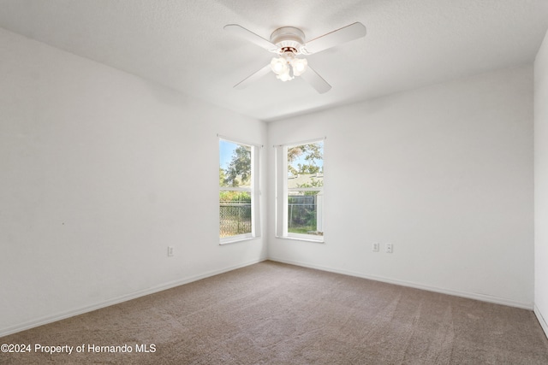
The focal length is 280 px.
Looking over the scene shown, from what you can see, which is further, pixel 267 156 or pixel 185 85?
pixel 267 156

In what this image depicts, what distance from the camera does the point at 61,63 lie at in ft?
8.65

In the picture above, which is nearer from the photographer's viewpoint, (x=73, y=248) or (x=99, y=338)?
(x=99, y=338)

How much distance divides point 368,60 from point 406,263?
2.47 m

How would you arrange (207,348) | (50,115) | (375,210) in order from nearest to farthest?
(207,348) → (50,115) → (375,210)

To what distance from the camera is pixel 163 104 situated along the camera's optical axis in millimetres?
3492

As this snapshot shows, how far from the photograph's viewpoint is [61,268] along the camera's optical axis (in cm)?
258

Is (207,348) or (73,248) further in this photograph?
(73,248)

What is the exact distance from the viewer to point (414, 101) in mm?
3533

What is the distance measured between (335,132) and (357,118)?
0.38m

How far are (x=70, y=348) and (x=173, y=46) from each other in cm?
259

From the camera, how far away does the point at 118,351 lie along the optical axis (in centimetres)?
206

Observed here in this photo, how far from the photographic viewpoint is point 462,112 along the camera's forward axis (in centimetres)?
321

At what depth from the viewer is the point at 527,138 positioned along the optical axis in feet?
9.39

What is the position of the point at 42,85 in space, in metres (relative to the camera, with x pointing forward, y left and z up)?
(2.52, 2.07, 0.87)

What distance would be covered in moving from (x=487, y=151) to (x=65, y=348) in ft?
14.1

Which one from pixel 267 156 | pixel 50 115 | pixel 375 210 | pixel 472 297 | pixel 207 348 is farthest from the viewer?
pixel 267 156

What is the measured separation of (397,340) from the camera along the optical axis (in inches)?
87.0

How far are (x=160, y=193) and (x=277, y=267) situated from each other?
2.11m

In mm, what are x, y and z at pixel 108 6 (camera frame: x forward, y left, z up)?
(2041, 1200, 1278)

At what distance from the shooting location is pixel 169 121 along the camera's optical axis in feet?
11.7

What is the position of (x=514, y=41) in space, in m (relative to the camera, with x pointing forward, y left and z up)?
(2.46, -2.10, 1.23)

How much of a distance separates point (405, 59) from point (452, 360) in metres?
2.59
